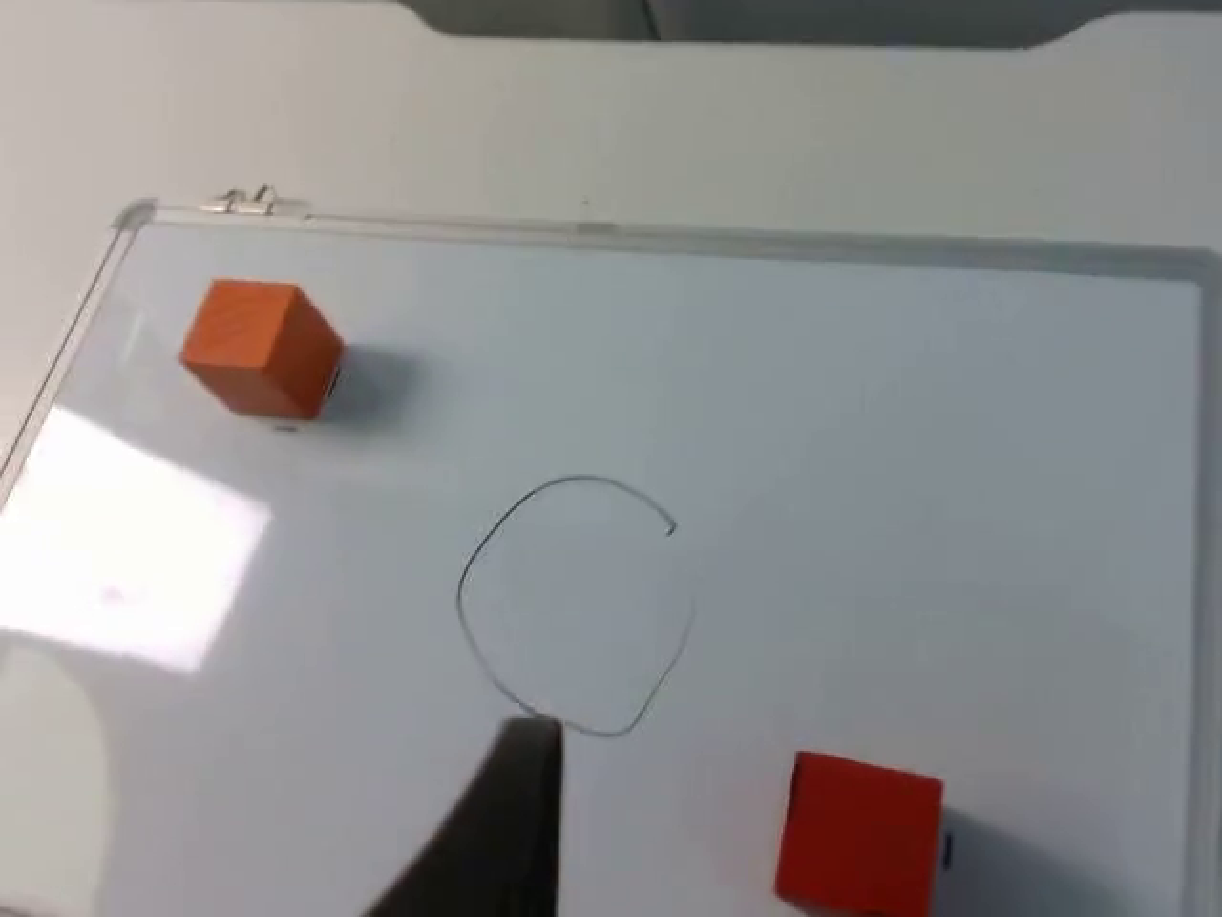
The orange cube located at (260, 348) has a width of 7.0 cm.
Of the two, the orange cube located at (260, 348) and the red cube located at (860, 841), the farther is the orange cube.
